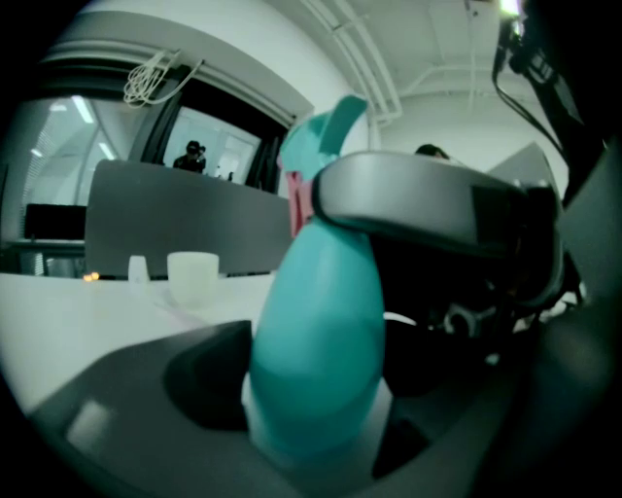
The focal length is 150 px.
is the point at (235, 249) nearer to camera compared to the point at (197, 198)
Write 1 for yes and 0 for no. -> 0
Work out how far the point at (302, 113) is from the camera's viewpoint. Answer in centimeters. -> 78.5 cm
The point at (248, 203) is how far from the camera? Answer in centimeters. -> 36.1 cm
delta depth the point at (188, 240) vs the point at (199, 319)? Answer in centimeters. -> 10.4 cm
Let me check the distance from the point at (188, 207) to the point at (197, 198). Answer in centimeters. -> 2.9 cm
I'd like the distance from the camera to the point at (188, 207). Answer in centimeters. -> 25.7 cm
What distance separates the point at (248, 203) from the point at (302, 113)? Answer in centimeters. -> 92.1 cm
